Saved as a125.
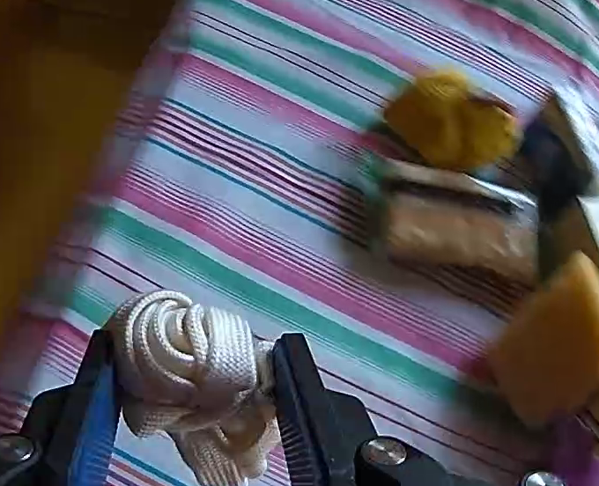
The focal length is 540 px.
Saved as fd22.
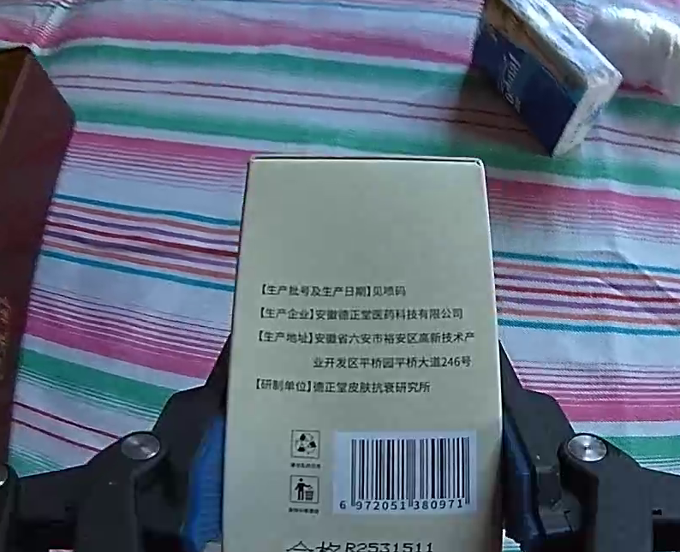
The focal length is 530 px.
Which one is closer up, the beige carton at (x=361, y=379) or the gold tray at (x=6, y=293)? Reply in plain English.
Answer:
Comparing the beige carton at (x=361, y=379) with the gold tray at (x=6, y=293), the nearer to the camera is the beige carton.
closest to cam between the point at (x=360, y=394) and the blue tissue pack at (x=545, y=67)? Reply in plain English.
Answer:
Between the point at (x=360, y=394) and the blue tissue pack at (x=545, y=67), the lens is nearest to the point at (x=360, y=394).
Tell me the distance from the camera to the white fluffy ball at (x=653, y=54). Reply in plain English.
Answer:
From the look of it, the white fluffy ball at (x=653, y=54) is 0.227 meters from the camera.
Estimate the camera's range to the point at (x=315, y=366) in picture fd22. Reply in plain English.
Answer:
Looking through the camera, the point at (x=315, y=366) in picture fd22 is about 0.096 meters away.
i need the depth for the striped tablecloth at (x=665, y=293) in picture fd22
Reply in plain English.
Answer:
The camera depth at the striped tablecloth at (x=665, y=293) in picture fd22 is 0.209 meters.
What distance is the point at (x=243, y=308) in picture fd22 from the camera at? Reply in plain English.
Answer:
The distance between the lens and the point at (x=243, y=308) in picture fd22 is 0.100 meters.
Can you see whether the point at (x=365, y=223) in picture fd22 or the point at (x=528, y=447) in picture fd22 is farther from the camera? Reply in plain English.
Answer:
Between the point at (x=365, y=223) in picture fd22 and the point at (x=528, y=447) in picture fd22, the object deeper in the scene is the point at (x=365, y=223) in picture fd22.
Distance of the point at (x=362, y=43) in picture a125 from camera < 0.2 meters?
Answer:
no
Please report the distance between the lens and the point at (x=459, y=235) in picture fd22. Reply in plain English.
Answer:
Measured from the camera, the point at (x=459, y=235) in picture fd22 is 0.103 meters away.
